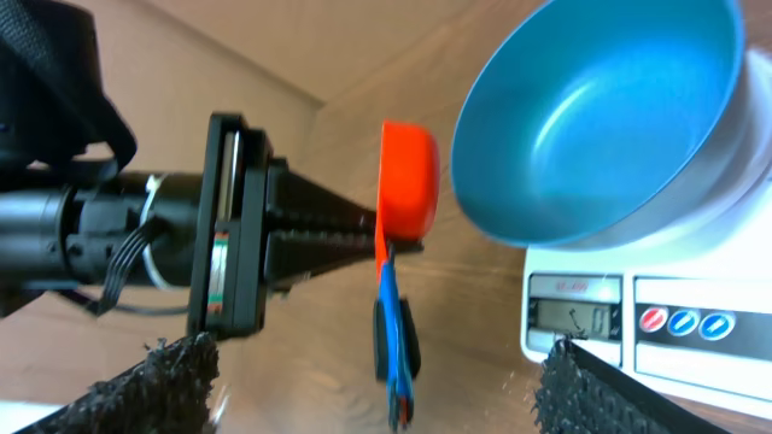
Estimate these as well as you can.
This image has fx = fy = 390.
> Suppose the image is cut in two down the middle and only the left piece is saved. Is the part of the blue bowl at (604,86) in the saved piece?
No
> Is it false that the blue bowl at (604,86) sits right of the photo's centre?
No
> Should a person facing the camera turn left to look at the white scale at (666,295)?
Yes
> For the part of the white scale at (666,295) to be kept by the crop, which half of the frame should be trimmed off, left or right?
Left
